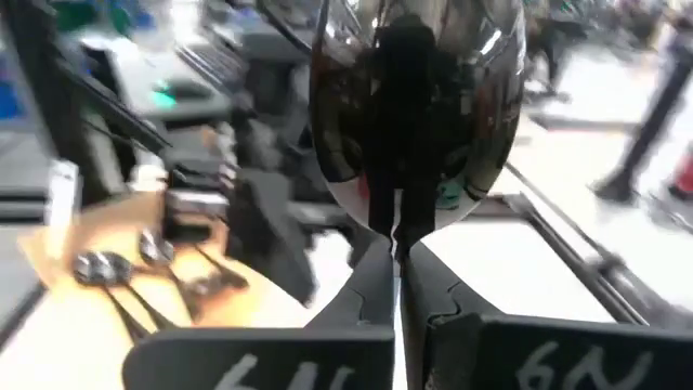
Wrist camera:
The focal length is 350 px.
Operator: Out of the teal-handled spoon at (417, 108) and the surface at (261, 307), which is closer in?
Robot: the teal-handled spoon at (417, 108)
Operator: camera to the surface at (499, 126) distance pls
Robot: roughly 84 millimeters
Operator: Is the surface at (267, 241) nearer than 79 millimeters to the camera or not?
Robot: no
